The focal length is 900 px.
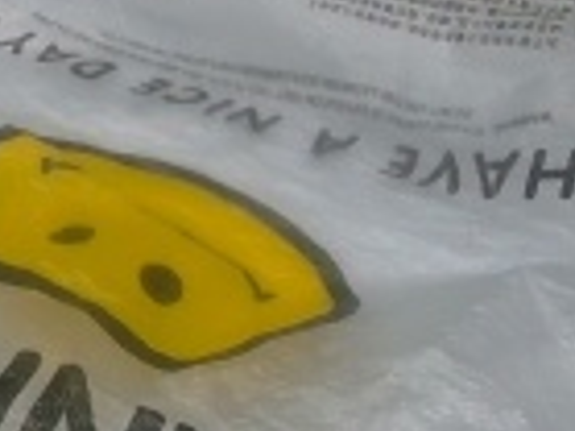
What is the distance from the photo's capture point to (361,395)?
0.714 feet

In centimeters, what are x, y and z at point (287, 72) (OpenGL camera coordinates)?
(-0.1, 5.0, -32.0)

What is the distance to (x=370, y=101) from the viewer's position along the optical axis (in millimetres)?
309

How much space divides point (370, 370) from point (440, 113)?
0.353 feet

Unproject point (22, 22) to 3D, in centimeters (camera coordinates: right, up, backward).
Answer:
(-10.1, 7.4, -33.0)

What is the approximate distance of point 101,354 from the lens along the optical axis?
212mm

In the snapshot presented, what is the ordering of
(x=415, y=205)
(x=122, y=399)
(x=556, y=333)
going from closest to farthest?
1. (x=122, y=399)
2. (x=556, y=333)
3. (x=415, y=205)

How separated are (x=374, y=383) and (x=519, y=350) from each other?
1.51 inches

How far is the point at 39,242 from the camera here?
22.6 cm

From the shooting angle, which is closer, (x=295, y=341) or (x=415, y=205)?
(x=295, y=341)

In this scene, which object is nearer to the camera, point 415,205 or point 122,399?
point 122,399

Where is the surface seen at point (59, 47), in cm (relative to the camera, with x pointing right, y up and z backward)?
(-8.4, 6.2, -32.1)

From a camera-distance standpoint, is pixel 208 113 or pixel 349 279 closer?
pixel 349 279

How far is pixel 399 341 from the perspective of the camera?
0.232 m

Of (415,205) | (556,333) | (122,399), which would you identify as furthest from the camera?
(415,205)

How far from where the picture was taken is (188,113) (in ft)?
0.977

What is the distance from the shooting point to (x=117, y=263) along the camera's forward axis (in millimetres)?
221

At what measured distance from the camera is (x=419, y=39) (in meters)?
0.306

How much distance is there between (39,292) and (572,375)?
0.421 ft

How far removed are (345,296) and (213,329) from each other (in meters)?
0.040

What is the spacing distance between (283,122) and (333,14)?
44 millimetres

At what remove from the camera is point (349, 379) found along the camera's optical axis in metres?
0.220

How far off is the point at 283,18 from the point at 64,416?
6.73 inches
